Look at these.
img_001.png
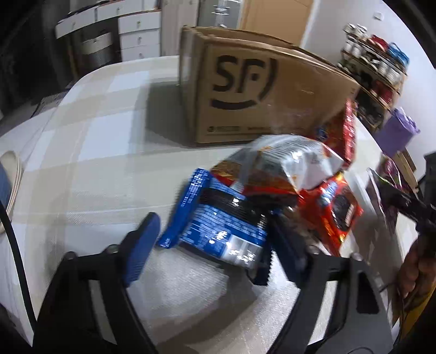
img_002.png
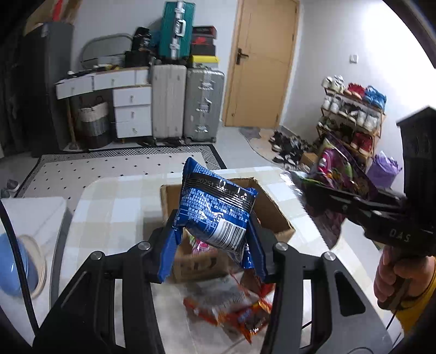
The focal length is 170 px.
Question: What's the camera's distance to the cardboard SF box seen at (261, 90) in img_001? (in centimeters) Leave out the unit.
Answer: 13.8

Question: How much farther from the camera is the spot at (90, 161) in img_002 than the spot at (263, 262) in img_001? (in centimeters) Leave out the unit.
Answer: 147.2

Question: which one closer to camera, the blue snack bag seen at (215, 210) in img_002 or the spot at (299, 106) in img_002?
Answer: blue snack bag seen at (215, 210) in img_002

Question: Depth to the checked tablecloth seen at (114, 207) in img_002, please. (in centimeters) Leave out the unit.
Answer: 42.8

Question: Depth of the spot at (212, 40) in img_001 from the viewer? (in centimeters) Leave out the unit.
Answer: 9.5

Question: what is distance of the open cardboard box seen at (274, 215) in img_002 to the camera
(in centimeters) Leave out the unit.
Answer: 34.8

